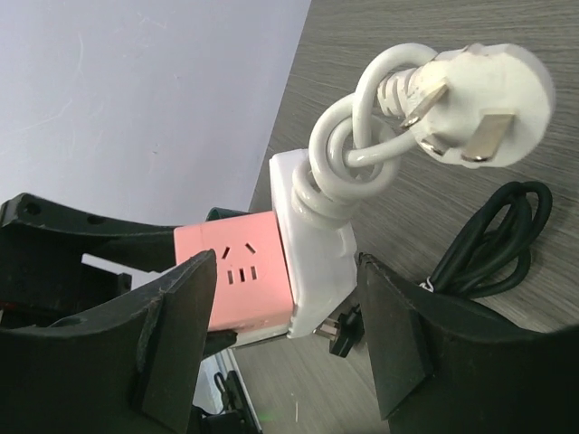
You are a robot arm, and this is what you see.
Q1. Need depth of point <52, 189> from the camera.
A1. 57.1 centimeters.

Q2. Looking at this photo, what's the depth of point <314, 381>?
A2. 42.1 centimeters.

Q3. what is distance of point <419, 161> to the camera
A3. 32.2 centimeters.

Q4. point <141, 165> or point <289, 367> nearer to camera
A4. Point <289, 367>.

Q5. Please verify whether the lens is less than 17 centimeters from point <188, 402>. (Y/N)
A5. Y.

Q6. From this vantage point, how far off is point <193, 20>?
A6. 54.1 centimeters.

